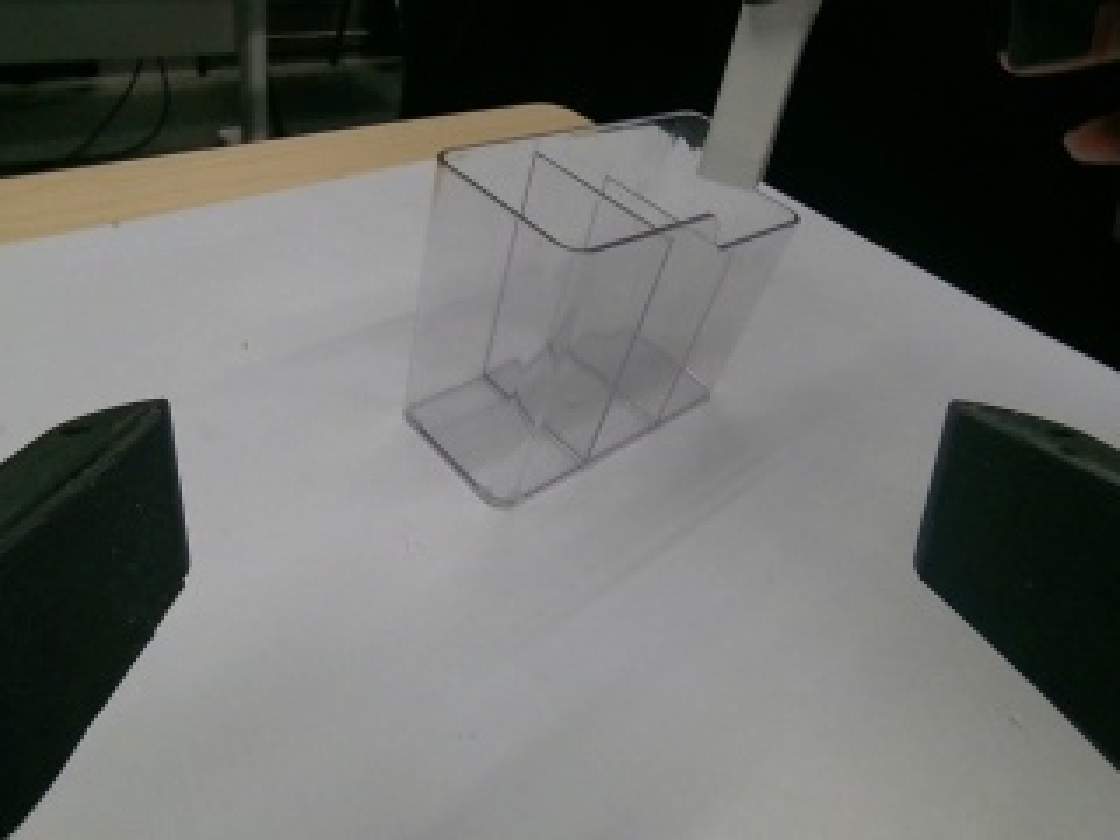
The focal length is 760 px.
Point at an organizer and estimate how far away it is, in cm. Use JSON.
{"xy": [600, 257], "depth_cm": 19.9}
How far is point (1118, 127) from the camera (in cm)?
21.5
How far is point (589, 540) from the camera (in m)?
0.258
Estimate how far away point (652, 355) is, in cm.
25.9
